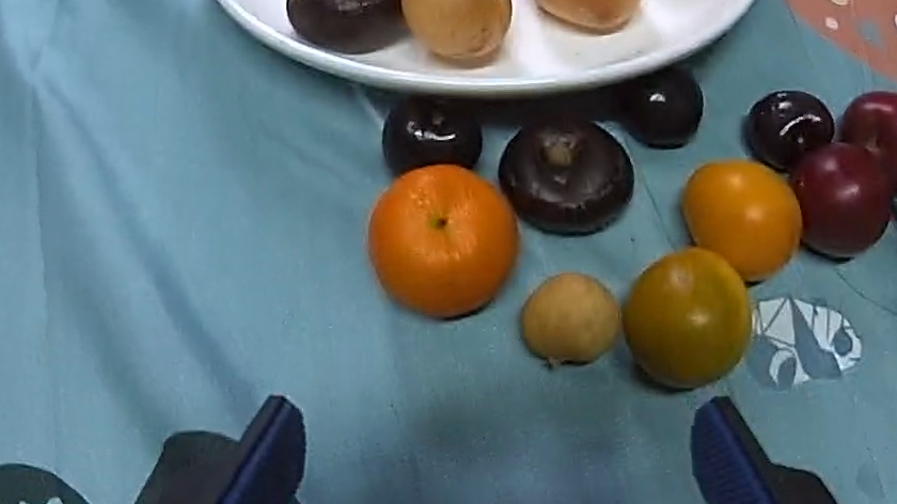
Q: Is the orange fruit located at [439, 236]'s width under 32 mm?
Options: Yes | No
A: No
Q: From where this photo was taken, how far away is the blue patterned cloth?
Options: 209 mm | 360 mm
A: 209 mm
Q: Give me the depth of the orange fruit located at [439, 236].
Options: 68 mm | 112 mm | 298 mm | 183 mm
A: 183 mm
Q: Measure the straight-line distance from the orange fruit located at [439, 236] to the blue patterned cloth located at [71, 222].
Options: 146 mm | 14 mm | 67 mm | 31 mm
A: 146 mm
